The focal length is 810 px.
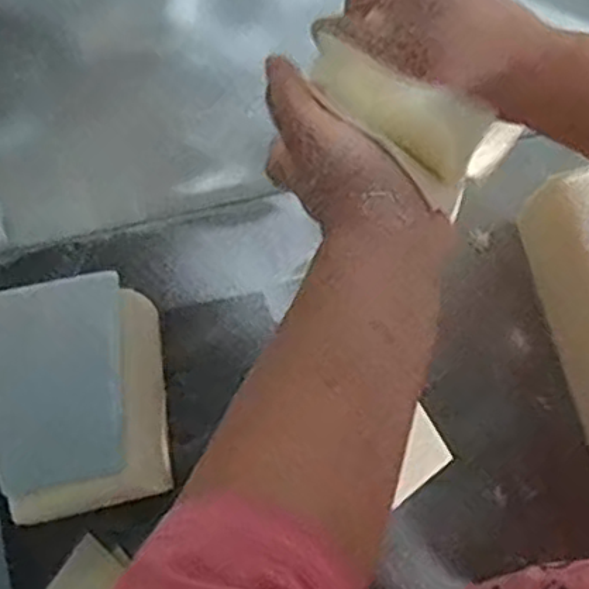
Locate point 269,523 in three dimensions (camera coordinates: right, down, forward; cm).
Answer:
(-0.8, 8.0, 28.2)

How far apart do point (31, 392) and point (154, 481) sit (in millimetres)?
79

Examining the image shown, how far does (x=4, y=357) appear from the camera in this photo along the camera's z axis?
16.68 inches

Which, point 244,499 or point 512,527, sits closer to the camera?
point 244,499

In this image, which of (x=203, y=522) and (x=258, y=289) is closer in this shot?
(x=203, y=522)

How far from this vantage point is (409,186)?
36.2 centimetres

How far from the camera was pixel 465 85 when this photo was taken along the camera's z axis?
0.36 metres

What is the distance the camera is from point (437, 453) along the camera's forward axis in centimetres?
46.8

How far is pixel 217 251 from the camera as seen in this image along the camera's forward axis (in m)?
0.53

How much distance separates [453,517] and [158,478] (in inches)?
7.19

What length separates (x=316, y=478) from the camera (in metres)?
0.30

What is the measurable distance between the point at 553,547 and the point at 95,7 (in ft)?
1.55

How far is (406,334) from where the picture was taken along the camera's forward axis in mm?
337

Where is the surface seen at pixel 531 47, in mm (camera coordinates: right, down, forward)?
(105, -109, 354)

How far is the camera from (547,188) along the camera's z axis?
480 millimetres

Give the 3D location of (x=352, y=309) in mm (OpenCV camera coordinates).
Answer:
(24, 6, 327)

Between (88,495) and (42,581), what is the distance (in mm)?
101

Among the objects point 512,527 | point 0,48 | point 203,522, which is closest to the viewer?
point 203,522

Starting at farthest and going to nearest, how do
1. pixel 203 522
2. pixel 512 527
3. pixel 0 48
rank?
1. pixel 0 48
2. pixel 512 527
3. pixel 203 522

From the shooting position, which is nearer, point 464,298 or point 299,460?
point 299,460

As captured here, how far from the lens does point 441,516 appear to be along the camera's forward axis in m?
0.49

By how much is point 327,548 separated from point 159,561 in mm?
59

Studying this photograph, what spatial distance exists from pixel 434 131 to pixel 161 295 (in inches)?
8.59
